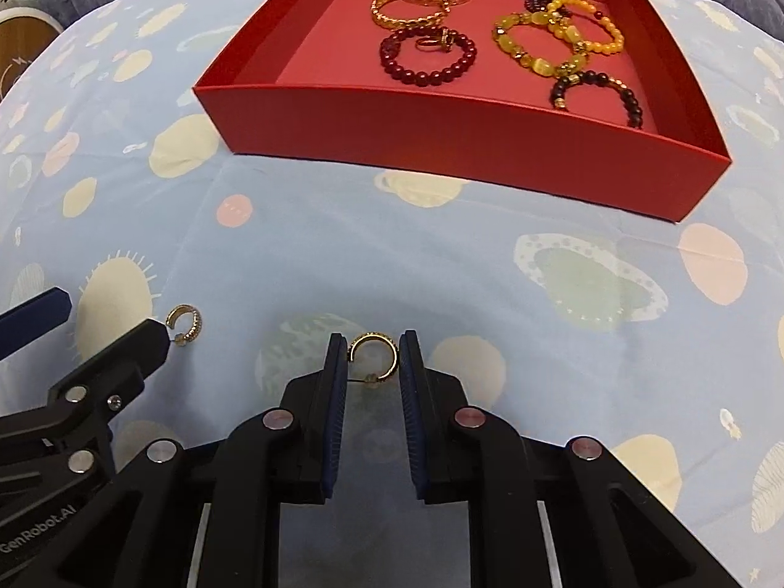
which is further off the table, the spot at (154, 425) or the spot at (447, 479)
The spot at (447, 479)

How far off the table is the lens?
14.3 centimeters

